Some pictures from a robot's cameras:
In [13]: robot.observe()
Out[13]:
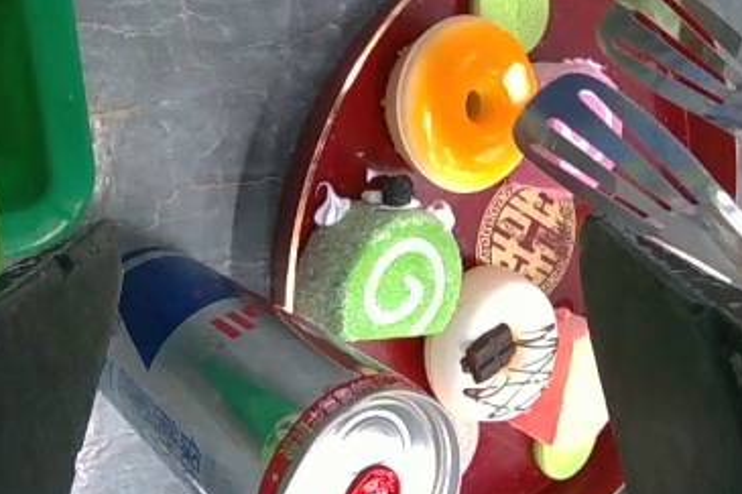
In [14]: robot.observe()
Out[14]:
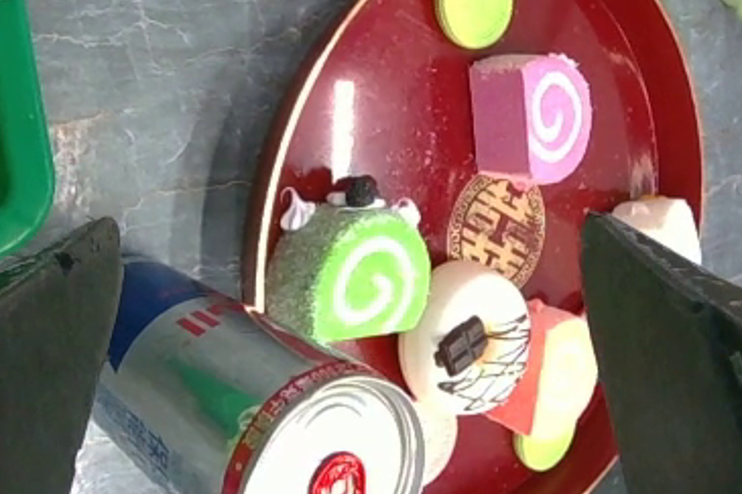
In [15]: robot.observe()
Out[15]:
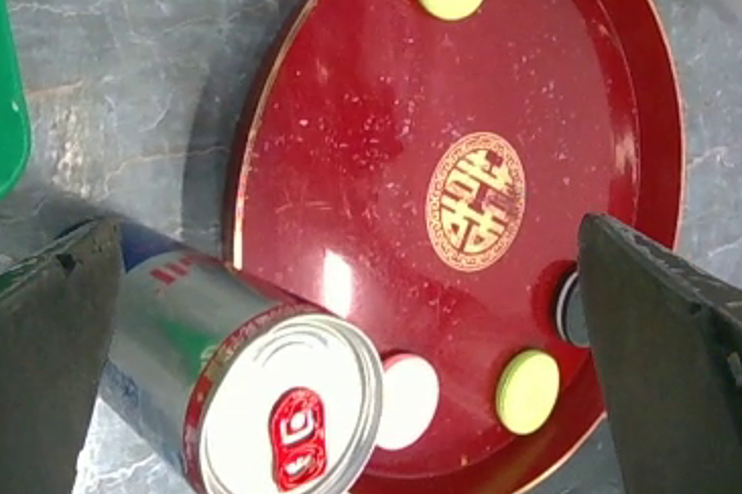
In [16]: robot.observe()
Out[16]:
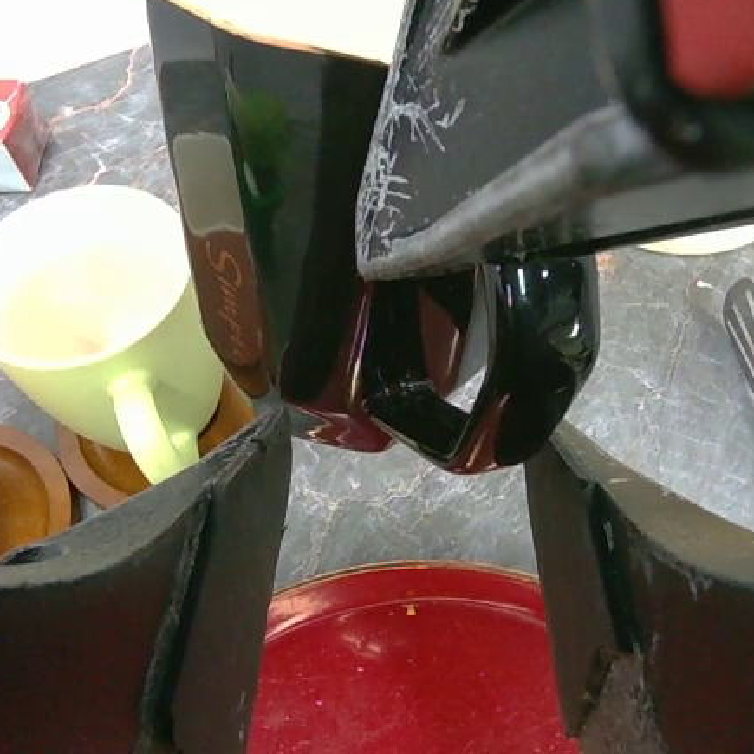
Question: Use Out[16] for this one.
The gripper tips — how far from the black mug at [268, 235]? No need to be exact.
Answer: ~6 cm

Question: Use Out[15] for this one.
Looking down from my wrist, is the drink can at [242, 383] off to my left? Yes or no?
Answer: yes

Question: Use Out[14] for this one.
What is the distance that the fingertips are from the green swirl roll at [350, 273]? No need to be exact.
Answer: ~15 cm

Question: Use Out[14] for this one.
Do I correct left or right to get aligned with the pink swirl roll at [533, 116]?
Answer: right

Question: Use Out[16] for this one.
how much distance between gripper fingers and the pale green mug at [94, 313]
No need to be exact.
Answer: ~20 cm

